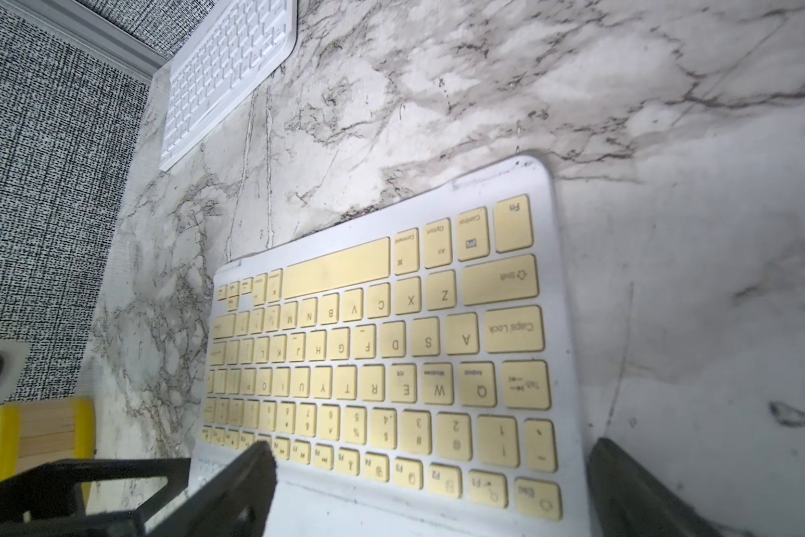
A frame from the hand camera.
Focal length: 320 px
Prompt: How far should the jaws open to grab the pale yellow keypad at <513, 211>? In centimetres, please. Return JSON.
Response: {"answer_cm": 1.3}

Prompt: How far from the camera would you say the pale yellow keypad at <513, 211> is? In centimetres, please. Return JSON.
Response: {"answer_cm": 12.0}

